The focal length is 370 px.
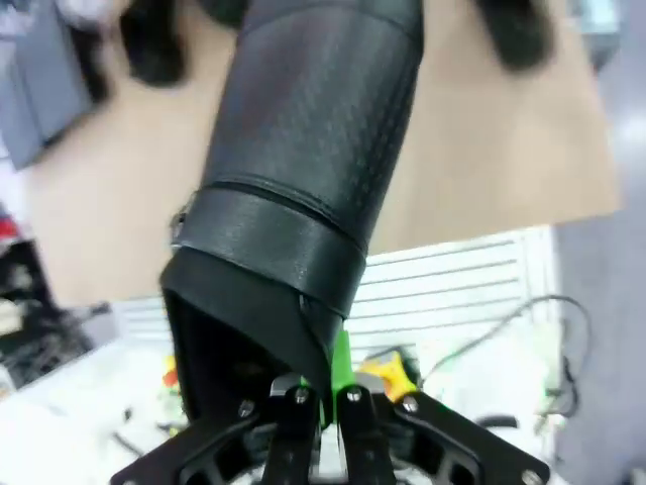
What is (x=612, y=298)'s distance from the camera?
106.6cm

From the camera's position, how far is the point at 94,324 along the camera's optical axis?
2.37 m

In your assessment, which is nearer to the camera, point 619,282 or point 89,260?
point 89,260

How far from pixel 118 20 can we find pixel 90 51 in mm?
174

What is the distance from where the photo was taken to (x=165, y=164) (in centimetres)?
53.3

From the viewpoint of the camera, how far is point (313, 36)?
0.370 ft

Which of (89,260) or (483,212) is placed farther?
(89,260)

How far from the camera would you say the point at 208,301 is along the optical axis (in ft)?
0.32

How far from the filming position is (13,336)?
172.6 cm

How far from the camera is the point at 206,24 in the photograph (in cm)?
44.1

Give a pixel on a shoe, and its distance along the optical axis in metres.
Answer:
(314, 132), 0.110 metres

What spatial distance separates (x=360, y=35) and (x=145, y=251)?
0.59 m

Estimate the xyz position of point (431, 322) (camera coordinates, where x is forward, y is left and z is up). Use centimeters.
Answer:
(57.9, -18.1, -12.2)

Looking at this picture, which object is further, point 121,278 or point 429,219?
point 121,278

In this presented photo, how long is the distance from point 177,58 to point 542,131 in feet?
1.55

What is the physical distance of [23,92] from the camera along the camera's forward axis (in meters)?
0.52

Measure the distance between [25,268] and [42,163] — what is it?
3.545ft

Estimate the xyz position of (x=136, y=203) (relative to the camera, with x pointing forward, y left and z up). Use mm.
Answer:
(579, 322, 78)
